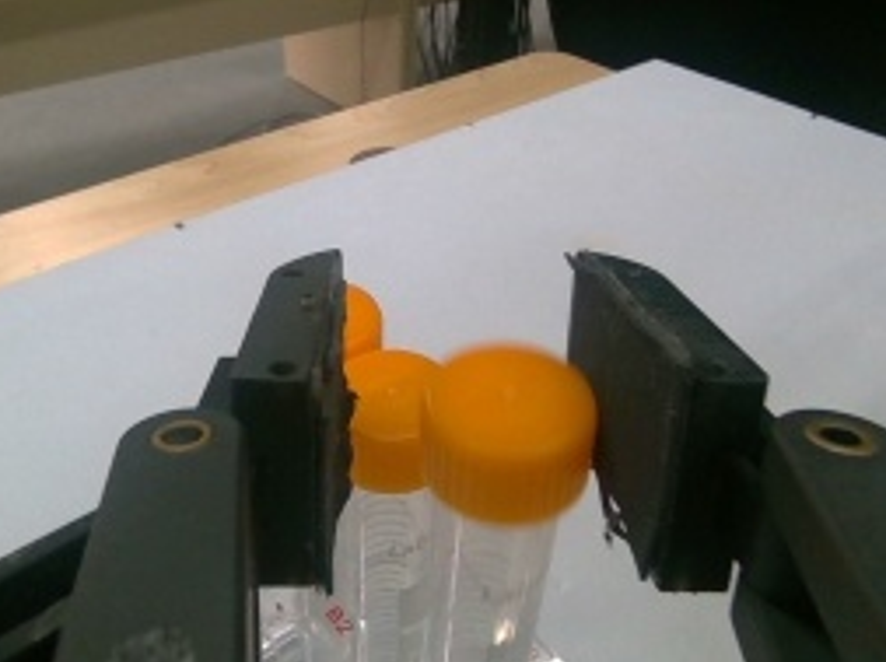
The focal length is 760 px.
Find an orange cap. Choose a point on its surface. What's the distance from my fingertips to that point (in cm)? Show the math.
Where the fingertips would meet: at (448, 318), depth ≈ 11.2 cm
Orange cap: at (509, 404), depth ≈ 9.3 cm
Ahead = object depth - fingertip depth = 9.3 - 11.2 = -1.9 cm
Right of the fingertips ≈ 0.6 cm
Down from the fingertips ≈ 1.0 cm
Total distance = √(ahead² + right² + down²) = √((-1.9)² + 0.6² + 1.0²) = 2.2 cm
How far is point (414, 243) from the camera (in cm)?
37.0
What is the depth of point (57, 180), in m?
1.85
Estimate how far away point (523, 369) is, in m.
0.10
